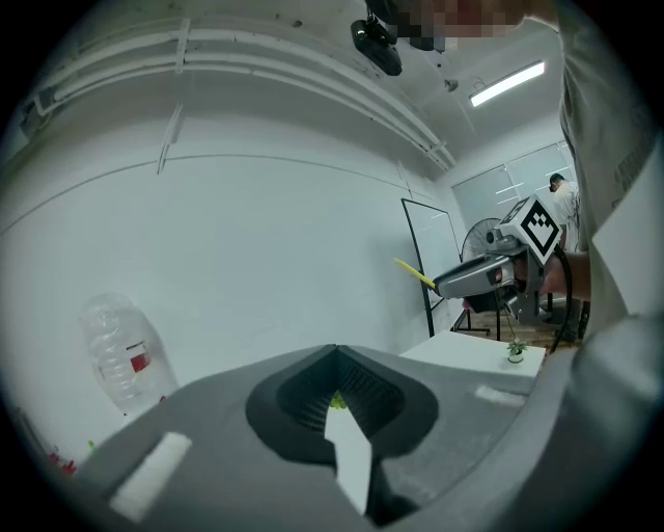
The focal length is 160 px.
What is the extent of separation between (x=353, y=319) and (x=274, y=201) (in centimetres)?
90.9

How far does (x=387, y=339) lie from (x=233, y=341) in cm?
107.2

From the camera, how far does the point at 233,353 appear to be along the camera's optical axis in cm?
62.3

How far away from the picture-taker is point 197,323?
0.56 meters

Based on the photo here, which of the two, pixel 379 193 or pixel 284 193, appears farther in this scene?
pixel 379 193

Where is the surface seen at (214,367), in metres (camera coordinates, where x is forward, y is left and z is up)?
(0.556, 0.570, -0.482)

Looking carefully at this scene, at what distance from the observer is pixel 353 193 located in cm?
123.1

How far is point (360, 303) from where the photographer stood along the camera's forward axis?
3.501 feet

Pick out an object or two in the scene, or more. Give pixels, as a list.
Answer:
- small potted plant [516, 353]

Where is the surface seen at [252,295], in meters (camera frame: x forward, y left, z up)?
(0.726, 0.409, -0.149)

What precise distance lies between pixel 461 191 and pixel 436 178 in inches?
22.32

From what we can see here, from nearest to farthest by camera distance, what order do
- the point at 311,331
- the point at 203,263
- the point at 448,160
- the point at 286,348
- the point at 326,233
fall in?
1. the point at 203,263
2. the point at 286,348
3. the point at 311,331
4. the point at 326,233
5. the point at 448,160

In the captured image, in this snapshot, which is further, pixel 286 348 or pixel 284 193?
pixel 284 193

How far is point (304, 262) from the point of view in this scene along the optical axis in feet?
2.97

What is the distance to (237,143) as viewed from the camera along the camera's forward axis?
781mm

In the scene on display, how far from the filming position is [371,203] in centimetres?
133.8

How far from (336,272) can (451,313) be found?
6.782 ft

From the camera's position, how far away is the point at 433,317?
5.203 feet
